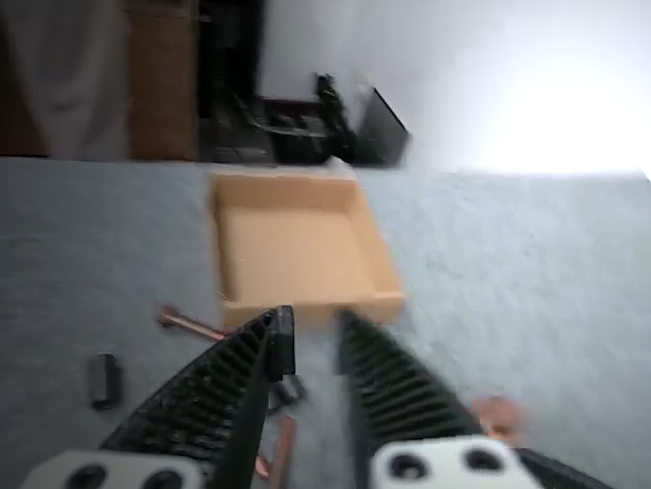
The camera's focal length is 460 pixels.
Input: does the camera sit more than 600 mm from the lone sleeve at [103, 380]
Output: No
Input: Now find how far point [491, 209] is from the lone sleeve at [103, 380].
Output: 438 mm
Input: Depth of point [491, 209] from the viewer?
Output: 543 mm
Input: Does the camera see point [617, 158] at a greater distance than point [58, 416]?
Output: Yes
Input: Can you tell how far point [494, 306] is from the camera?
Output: 442 mm
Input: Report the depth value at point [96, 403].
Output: 319 mm
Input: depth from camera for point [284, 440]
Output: 322 mm
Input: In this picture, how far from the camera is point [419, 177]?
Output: 569 mm
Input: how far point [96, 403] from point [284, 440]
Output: 132 mm
